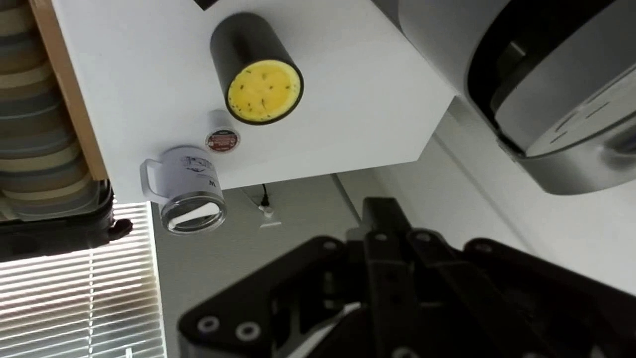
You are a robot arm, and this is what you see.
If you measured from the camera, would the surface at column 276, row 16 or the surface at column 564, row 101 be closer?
The surface at column 564, row 101.
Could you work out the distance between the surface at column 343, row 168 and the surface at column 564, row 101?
23.0 inches.
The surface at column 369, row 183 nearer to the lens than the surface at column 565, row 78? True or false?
False.
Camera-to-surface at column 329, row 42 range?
20.0 inches.
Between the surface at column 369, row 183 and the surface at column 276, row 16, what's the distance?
33.5 inches.
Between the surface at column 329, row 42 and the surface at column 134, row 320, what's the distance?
32.4 inches.
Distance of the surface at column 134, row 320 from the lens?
35.8 inches.
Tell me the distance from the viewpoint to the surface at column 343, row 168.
29.8 inches.
